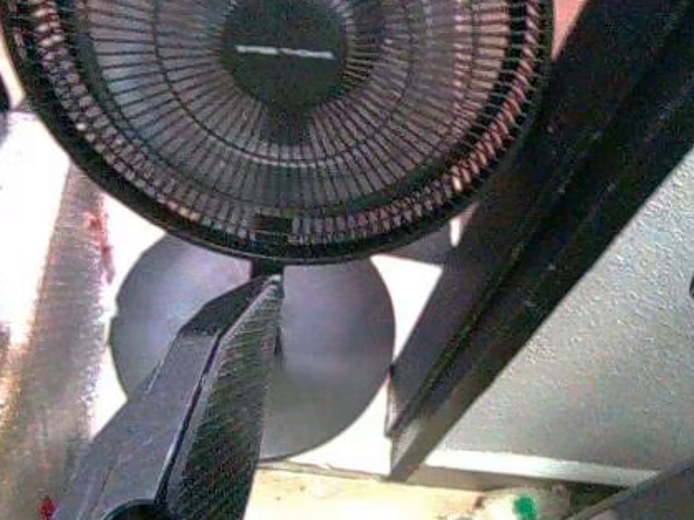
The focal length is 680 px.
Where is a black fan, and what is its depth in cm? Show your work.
Pixel: (280, 24)
Edges: (60, 139), (515, 139)
Size in pixels = 515 - 60 = 455 px
Actual size ~ 30.4 cm
Distance from the camera = focal length * actual size / size in pixels = 680 * 30.4 / 455 = 45.4 cm
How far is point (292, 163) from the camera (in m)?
0.49
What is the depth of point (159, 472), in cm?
6.7
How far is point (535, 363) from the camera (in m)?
0.52
